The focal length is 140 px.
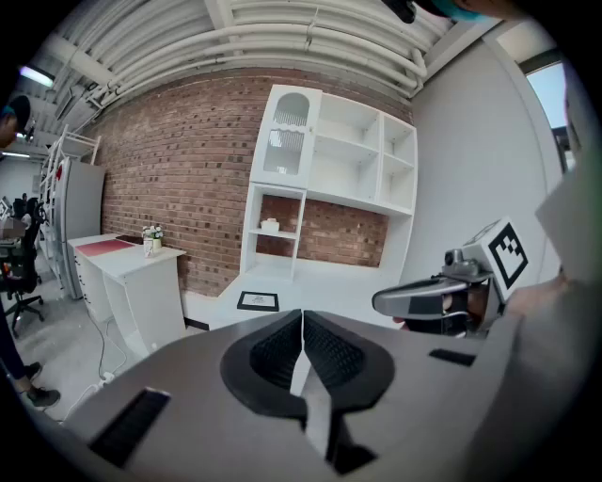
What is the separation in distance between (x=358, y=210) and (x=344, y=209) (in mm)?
124

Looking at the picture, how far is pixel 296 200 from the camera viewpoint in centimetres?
102.9

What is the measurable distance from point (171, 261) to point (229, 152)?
3.050ft

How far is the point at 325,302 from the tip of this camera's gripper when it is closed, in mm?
561

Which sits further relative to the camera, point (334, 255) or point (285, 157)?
point (334, 255)

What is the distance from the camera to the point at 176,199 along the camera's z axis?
93.5cm

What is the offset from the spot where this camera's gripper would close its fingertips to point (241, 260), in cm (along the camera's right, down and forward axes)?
(-33.5, 5.7, 63.3)

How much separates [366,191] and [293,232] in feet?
1.93

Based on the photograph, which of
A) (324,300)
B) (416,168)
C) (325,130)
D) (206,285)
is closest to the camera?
(324,300)

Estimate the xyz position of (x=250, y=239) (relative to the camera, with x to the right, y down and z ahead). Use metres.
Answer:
(-0.287, -0.003, 0.787)

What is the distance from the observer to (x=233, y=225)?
101.5 centimetres

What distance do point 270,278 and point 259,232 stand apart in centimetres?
26.0

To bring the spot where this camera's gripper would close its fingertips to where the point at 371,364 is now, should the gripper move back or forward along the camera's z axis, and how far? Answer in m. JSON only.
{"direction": "back", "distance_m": 0.069}

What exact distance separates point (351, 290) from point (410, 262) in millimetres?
642

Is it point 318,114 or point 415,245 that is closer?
point 318,114

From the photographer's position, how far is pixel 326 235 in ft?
3.58

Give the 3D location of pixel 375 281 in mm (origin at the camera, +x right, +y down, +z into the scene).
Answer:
(560, 305, 968)

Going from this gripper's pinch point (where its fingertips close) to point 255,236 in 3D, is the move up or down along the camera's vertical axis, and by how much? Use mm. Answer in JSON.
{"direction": "up", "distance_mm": 75}

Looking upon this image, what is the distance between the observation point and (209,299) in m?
1.05

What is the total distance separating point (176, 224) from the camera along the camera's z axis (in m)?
0.96

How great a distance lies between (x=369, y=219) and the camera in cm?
110.8

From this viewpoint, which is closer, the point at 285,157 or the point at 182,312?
the point at 285,157

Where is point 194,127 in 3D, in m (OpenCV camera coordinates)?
(-0.922, -0.978, 0.860)

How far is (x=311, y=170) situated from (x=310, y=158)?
27.7cm

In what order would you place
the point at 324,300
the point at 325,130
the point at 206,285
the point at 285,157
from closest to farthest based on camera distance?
1. the point at 324,300
2. the point at 285,157
3. the point at 325,130
4. the point at 206,285

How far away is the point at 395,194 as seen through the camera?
0.94 metres

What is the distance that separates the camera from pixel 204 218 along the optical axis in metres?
0.98
